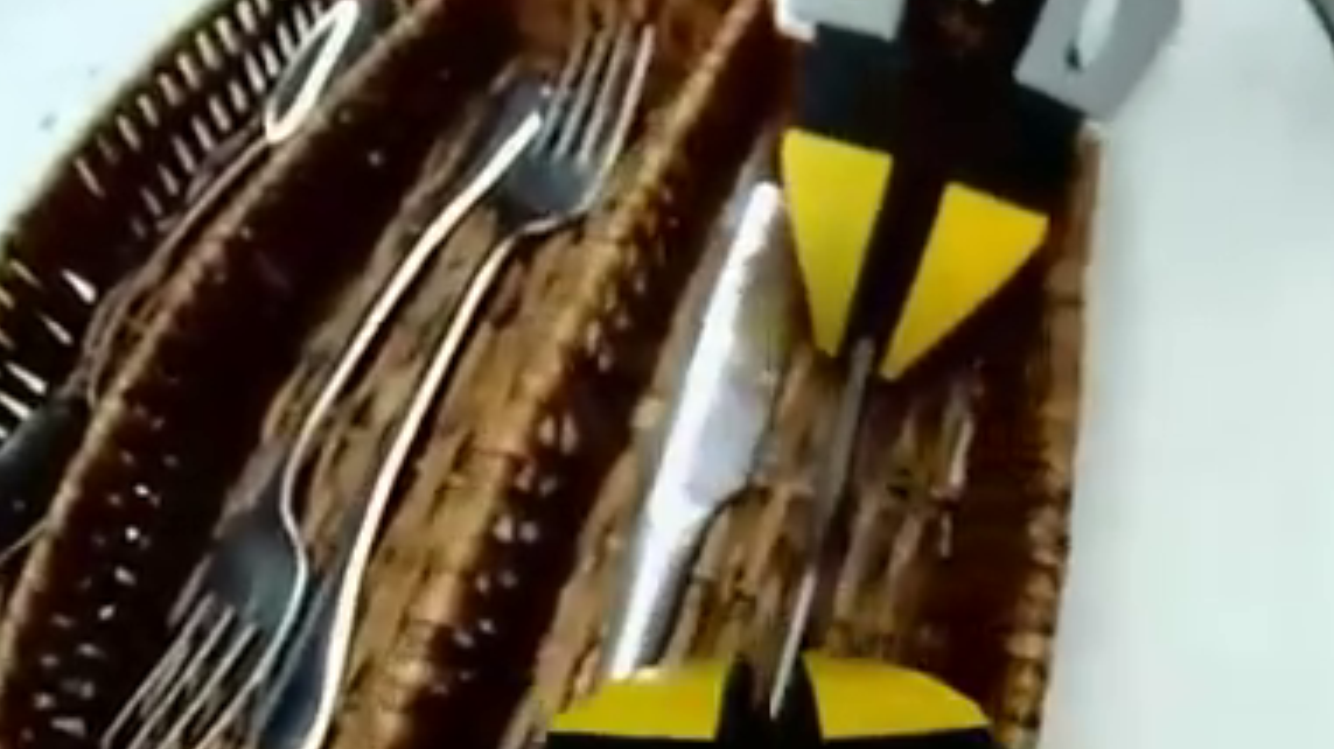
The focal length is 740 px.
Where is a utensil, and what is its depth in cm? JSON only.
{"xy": [554, 183], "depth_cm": 18.8}
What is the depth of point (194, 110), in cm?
18.0
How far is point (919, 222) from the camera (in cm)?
14.4
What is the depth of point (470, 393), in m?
0.160
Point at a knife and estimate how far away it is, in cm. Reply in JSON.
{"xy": [723, 393], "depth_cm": 16.4}
